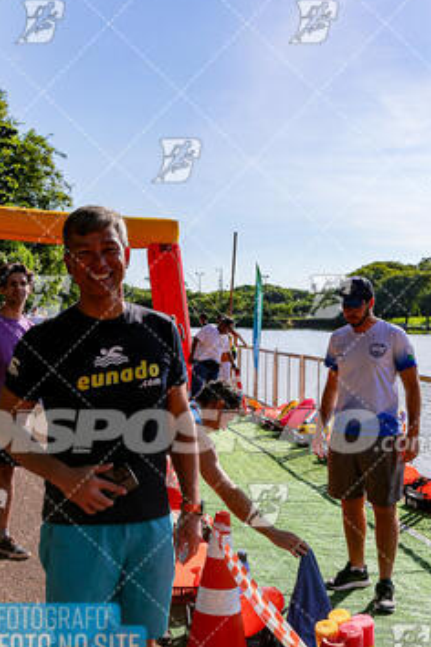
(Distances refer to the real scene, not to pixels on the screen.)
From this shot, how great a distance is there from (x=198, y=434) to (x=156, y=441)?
27 centimetres

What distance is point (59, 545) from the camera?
228 cm

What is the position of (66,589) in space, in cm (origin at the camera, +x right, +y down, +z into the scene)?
(-49, 87, 228)

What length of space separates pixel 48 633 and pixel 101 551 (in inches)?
78.4

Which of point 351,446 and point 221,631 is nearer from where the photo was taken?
point 221,631

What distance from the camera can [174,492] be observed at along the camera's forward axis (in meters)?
6.19

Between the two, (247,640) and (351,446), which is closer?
(247,640)

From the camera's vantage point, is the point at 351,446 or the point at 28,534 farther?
the point at 28,534

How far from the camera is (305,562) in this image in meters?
3.77

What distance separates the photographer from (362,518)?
4.91 metres

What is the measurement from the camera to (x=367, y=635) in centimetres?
265

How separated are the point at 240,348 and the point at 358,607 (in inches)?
491

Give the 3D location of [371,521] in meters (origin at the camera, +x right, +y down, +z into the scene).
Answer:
(1.47, 1.88, 6.79)

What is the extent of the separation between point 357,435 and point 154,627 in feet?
8.56

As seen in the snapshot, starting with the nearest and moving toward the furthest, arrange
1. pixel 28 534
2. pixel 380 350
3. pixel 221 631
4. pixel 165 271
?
pixel 221 631
pixel 380 350
pixel 28 534
pixel 165 271

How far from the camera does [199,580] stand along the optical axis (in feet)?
13.1

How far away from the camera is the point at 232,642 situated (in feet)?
11.5

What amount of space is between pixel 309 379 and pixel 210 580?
10.7 metres

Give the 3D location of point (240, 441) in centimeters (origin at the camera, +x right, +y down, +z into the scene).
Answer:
(39, 190, 1145)

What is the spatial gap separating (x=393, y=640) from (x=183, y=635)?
1.20 metres

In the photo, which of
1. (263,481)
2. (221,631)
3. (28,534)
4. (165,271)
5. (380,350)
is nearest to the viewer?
(221,631)

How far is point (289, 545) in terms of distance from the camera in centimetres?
265

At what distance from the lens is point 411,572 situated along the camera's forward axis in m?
5.38
